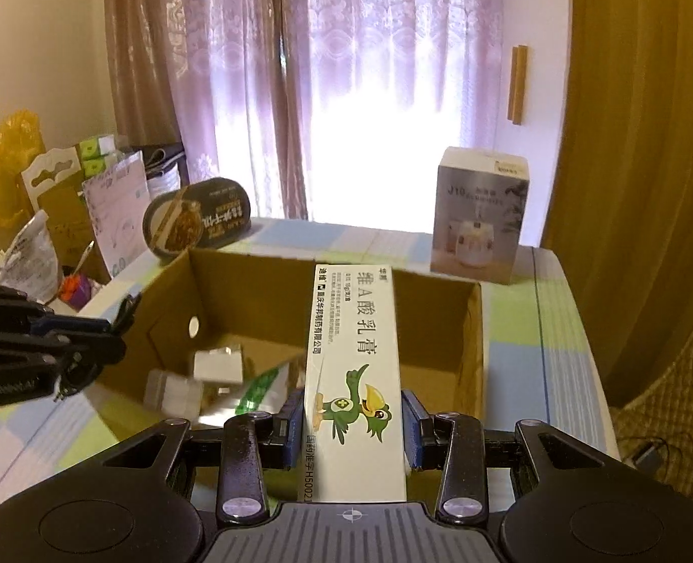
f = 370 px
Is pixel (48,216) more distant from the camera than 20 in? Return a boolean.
true
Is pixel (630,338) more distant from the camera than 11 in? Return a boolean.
true
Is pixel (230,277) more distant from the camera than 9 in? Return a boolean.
true
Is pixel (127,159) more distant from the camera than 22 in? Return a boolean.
true
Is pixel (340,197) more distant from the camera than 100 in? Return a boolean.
false
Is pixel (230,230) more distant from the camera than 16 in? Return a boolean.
true
